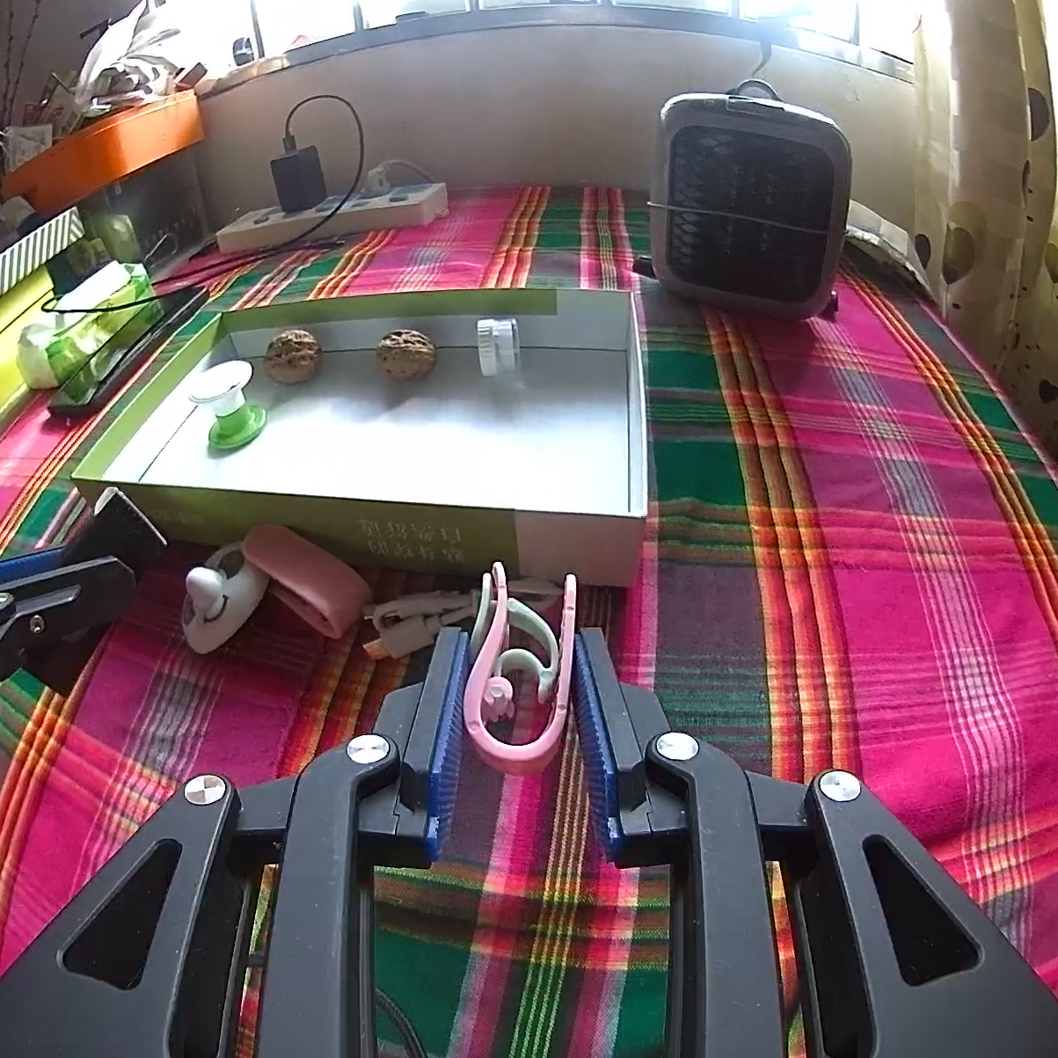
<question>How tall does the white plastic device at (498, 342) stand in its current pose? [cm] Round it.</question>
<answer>3 centimeters</answer>
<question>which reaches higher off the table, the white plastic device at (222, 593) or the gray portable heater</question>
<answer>the gray portable heater</answer>
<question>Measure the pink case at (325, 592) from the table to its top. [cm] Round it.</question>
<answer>2 centimeters</answer>
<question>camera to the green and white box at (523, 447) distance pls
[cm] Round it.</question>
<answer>22 centimeters</answer>
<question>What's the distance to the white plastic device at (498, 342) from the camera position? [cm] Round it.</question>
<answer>24 centimeters</answer>
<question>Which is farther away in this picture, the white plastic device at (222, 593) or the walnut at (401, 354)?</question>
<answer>the walnut</answer>
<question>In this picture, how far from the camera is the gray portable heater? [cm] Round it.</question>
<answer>24 centimeters</answer>
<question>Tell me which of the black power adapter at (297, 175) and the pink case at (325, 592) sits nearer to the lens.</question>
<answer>the pink case</answer>
